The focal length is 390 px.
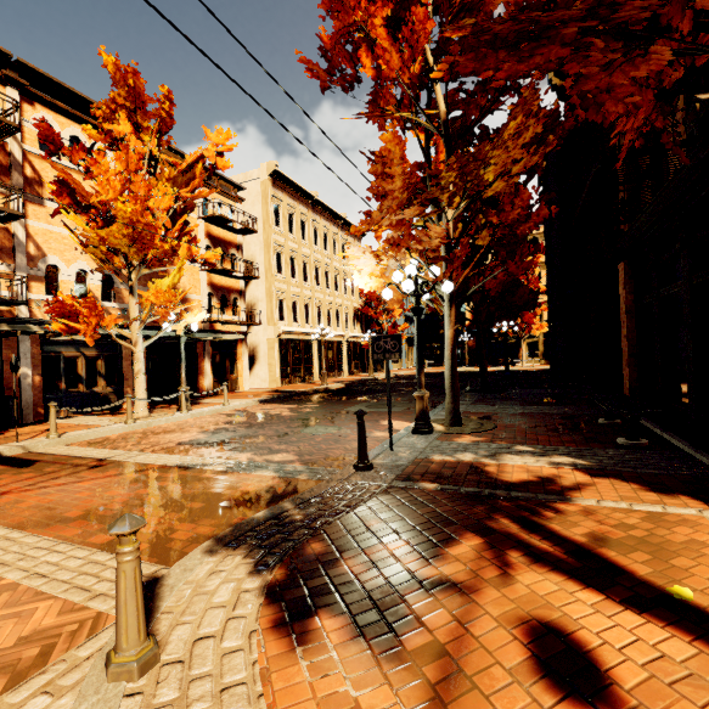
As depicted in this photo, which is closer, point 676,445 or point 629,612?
point 629,612

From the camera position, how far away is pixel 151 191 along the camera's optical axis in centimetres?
1137

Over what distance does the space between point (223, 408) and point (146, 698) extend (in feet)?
41.9

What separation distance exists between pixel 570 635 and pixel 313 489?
316 centimetres

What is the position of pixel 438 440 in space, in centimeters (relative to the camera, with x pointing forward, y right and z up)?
(732, 158, -162)

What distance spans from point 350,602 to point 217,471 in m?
4.24

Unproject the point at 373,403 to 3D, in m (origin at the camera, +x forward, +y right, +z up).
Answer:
(14.67, 0.73, -1.83)

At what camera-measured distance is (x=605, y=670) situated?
6.64ft

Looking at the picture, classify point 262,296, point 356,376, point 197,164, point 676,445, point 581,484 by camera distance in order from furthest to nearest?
1. point 356,376
2. point 262,296
3. point 197,164
4. point 676,445
5. point 581,484

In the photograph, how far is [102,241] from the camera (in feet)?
35.3

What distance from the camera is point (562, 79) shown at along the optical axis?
17.6 m

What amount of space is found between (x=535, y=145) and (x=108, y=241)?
1077cm

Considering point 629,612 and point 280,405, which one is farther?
point 280,405

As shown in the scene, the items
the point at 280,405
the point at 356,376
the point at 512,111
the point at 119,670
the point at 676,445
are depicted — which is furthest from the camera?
the point at 356,376

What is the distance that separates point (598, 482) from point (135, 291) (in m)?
12.8

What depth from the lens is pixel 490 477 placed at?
516 cm

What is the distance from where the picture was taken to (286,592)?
296cm

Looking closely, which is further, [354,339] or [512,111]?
[354,339]

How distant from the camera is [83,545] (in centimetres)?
392

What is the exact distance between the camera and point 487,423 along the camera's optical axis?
874 cm

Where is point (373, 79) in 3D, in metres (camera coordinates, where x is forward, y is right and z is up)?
(7.93, 0.39, 5.58)

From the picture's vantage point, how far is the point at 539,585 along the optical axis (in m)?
2.73

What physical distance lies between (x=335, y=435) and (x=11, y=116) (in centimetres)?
1483
